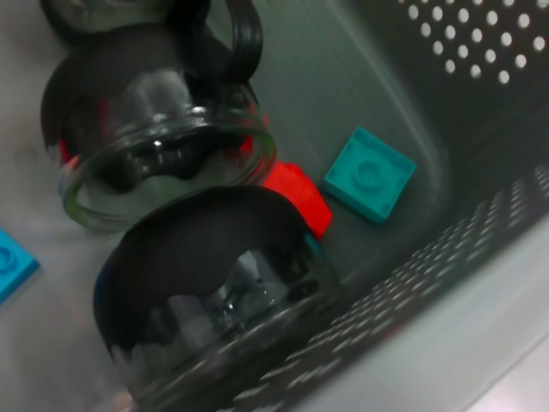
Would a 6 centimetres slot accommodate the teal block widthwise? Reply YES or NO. YES
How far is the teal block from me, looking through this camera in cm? 23.3 centimetres
